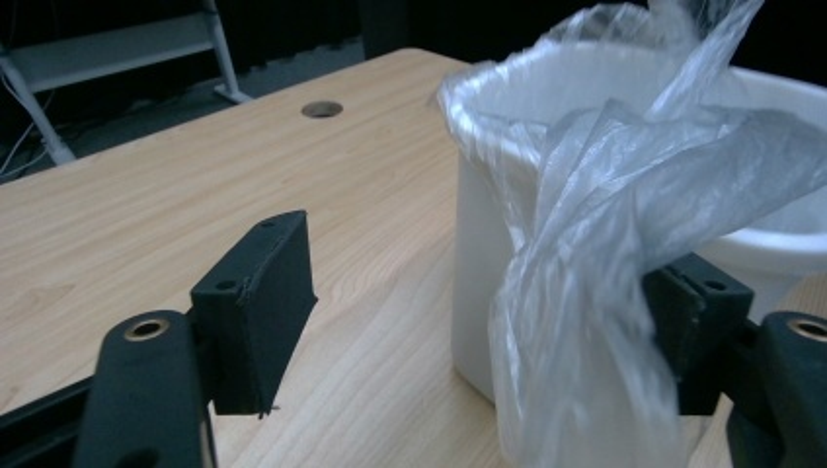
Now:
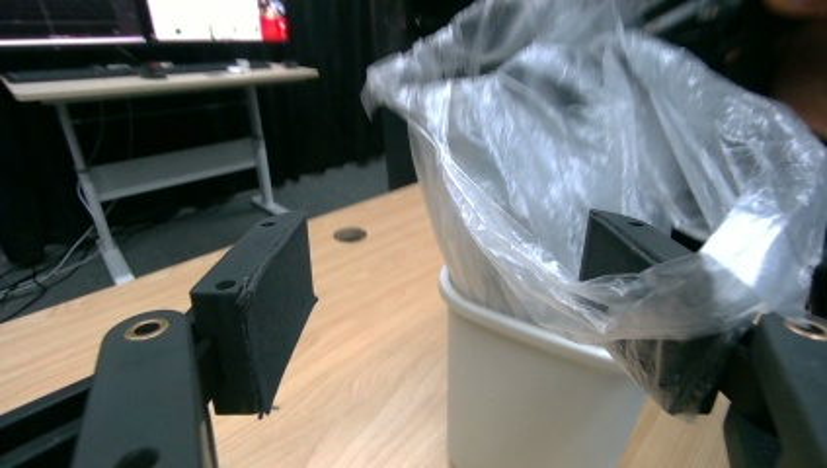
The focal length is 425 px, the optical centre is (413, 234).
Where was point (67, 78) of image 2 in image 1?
out of view
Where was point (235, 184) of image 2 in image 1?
[193, 73]
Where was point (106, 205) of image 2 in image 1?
[42, 98]
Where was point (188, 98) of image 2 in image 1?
out of view
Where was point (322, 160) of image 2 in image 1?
[290, 42]
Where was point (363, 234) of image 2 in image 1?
[338, 109]
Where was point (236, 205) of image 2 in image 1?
[198, 96]
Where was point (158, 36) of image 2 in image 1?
out of view
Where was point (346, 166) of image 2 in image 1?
[318, 50]
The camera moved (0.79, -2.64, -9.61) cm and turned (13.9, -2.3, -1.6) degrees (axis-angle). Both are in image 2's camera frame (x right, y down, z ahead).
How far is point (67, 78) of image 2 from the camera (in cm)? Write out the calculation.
Match in image 1: out of view, so can't triangulate
Depth by eye: about 152.7 cm
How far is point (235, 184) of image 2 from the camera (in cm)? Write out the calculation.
Match in image 1: (193, 73)
Lens distortion: small
With the camera's turn undone = (193, 73) rotated by (-13.9, 2.3, 1.6) degrees = (229, 180)
Disparity in x = 229 - 235 = -6 px, too small to triangulate
Depth by eye: about 235.9 cm
